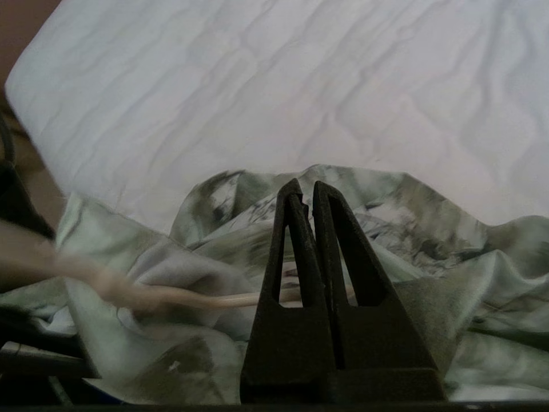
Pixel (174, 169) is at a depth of 52.0 cm.
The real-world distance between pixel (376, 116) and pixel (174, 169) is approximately 28.1 cm.
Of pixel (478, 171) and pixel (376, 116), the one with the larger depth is pixel (376, 116).
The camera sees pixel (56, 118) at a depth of 64.5 cm.
